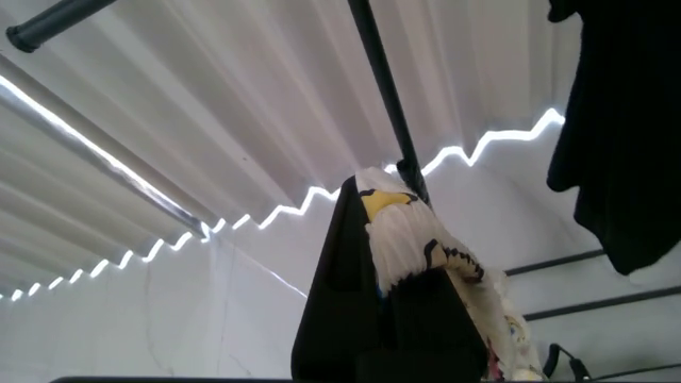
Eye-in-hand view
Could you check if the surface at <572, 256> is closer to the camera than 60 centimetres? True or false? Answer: False
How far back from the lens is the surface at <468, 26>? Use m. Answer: I'd estimate 1.032 metres.
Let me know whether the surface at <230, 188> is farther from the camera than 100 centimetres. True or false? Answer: True
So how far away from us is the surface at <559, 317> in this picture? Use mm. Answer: 973 millimetres.
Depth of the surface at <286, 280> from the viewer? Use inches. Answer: 53.1 inches from the camera.
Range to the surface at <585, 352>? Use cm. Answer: Roughly 90.9 centimetres.
